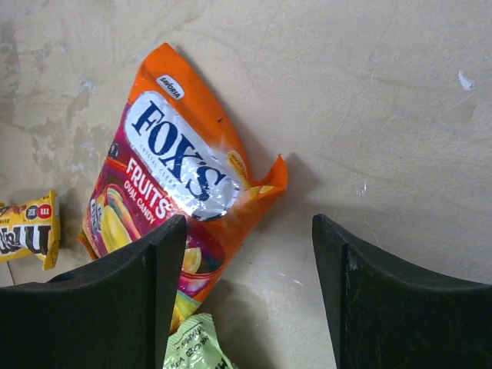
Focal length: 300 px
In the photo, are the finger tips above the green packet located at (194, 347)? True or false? true
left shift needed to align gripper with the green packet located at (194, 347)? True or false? true
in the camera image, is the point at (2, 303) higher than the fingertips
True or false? false
